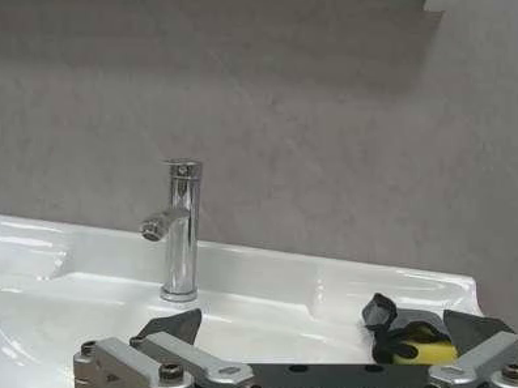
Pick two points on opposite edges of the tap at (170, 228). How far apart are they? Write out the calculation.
Actual size ~ 19.4 cm
Endpoints: (167, 299), (173, 159)
Apparent size = sqrt((173 - 167)**2 + (299 - 159)**2) = 140 px
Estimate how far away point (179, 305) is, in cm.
69.0
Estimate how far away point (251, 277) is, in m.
0.740
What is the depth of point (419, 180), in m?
0.732
